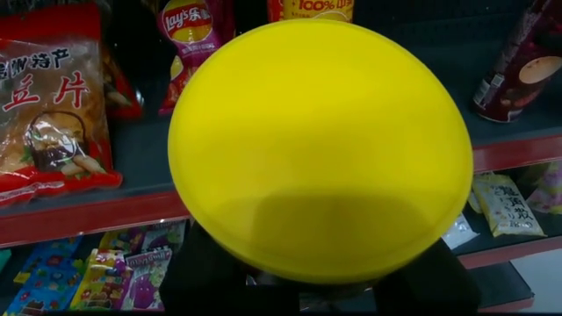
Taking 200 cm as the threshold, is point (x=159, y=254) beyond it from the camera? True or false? False.
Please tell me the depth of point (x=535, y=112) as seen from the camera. Somewhere near 41.6 cm.
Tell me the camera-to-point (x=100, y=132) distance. About 37.6 cm.
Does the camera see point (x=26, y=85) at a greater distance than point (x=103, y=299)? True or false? False.
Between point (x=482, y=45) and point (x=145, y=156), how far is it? Best guess: 68.1 cm.
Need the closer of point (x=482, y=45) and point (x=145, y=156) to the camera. point (x=145, y=156)
